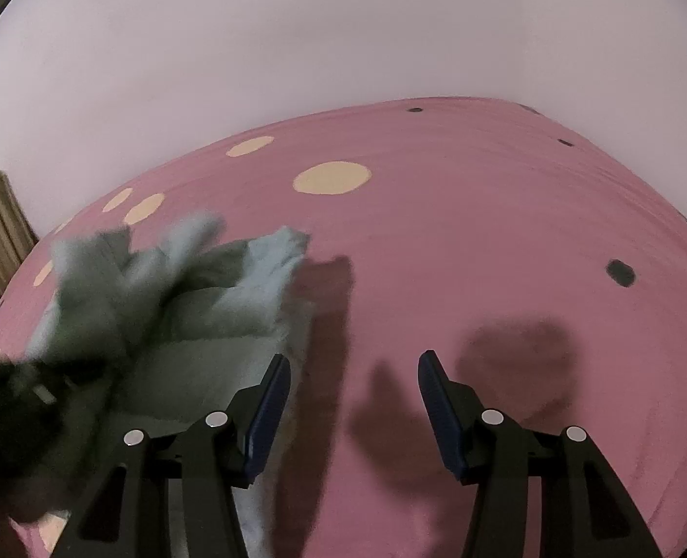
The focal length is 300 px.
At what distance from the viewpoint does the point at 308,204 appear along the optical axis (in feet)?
1.186

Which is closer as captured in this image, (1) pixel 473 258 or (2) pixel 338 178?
(1) pixel 473 258

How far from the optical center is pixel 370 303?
23.4 centimetres

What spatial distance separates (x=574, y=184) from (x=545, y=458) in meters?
0.427

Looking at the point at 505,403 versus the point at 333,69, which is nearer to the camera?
the point at 505,403

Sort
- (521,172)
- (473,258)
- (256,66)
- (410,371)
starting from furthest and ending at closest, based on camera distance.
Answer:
(256,66) → (521,172) → (473,258) → (410,371)

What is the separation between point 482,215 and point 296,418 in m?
0.265

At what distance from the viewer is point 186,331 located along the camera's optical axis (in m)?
0.181

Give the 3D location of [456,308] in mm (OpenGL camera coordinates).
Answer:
(86, -22, -214)

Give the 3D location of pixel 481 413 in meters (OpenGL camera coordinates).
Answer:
(0.038, -0.037, -0.069)

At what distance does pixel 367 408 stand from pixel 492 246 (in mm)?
189

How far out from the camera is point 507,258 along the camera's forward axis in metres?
0.241

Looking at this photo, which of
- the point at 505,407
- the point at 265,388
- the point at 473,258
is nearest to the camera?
the point at 265,388

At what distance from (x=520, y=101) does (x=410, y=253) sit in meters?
0.861

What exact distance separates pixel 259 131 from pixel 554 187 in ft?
2.172

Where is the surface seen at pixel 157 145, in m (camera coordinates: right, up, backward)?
(-0.539, 0.385, -0.673)

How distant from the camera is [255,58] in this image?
58.1cm

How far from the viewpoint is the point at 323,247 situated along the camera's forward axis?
11.56 inches

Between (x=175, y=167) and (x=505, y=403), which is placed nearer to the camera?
(x=505, y=403)

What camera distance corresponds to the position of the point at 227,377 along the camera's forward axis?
160 millimetres

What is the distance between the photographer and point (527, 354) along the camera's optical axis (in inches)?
6.80

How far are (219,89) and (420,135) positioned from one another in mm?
539

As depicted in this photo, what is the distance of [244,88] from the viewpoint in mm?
632
